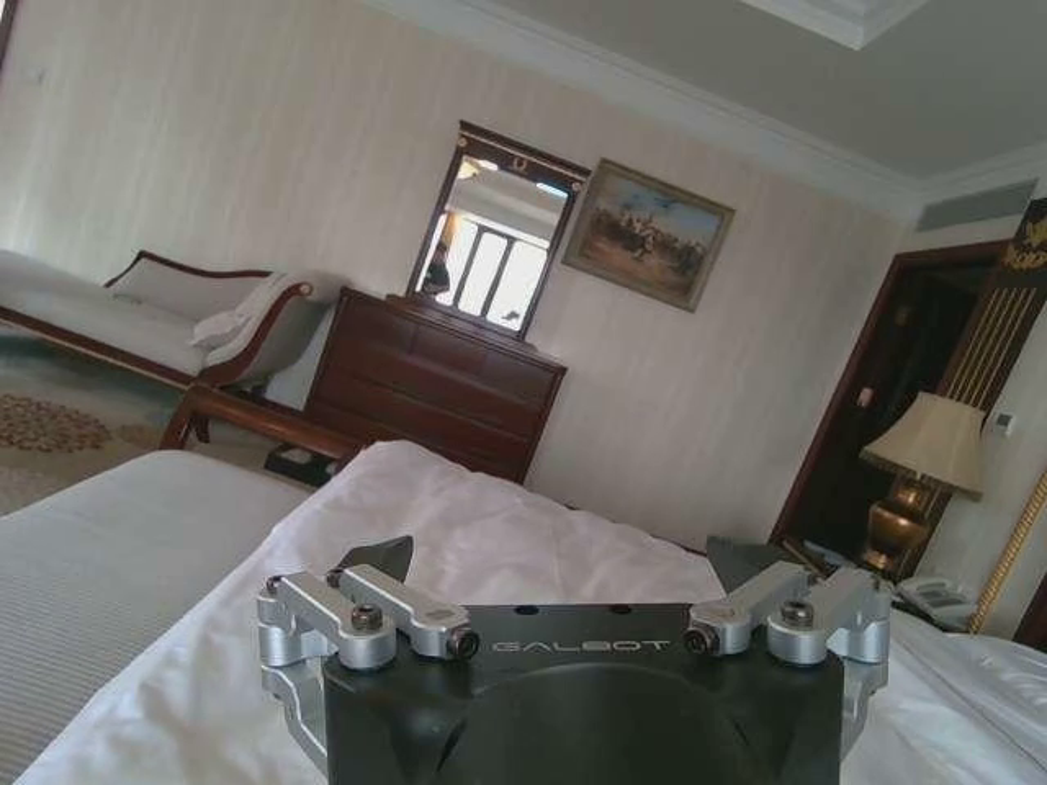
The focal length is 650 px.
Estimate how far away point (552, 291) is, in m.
3.54
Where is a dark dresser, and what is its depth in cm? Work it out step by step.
Location: (409, 372)
Edges: (324, 350), (543, 423)
Size in pixels = √((543 − 324)² + (423 − 350)²) = 231 px
Real size ≈ 111.0 cm
Distance = focal length × real size / size in pixels = 650 × 111.0 / 231 = 312.3 cm
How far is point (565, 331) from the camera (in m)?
3.58
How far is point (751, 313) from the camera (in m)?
3.60
